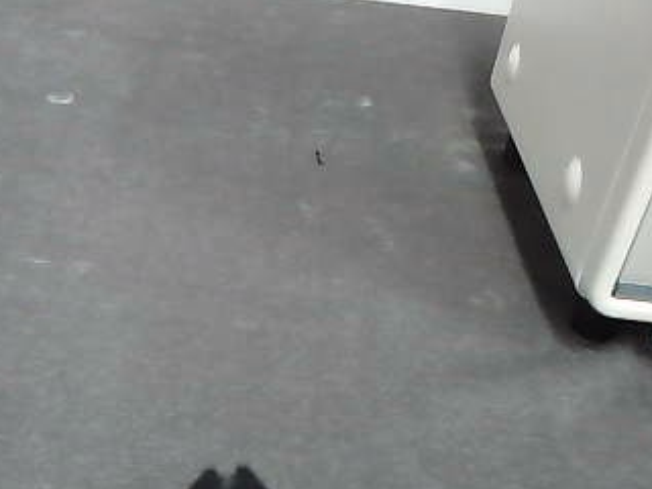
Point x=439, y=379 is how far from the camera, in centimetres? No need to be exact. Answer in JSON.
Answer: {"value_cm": 34}
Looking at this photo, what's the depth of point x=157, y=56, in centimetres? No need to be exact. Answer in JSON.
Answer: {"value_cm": 57}
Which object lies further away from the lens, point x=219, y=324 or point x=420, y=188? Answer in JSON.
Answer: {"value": "point x=420, y=188"}
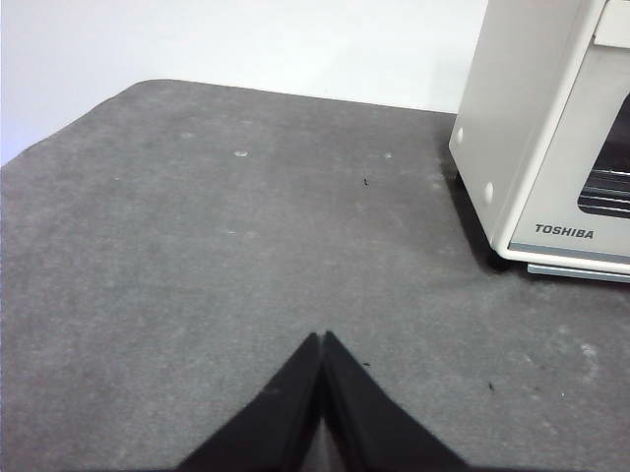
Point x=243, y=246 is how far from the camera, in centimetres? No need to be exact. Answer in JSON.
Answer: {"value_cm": 36}
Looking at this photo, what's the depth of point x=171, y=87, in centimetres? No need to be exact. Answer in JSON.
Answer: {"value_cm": 69}
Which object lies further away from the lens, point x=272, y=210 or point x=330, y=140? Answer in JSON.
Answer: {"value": "point x=330, y=140"}
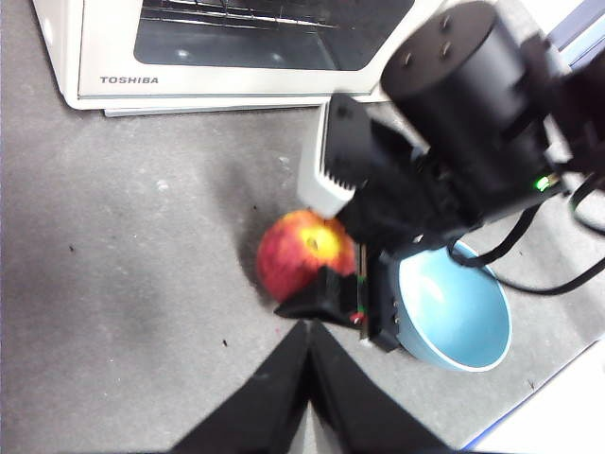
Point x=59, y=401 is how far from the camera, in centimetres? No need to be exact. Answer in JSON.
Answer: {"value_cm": 26}
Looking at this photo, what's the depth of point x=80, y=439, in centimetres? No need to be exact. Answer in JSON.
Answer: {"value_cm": 25}
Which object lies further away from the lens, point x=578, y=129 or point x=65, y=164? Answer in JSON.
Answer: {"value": "point x=65, y=164"}
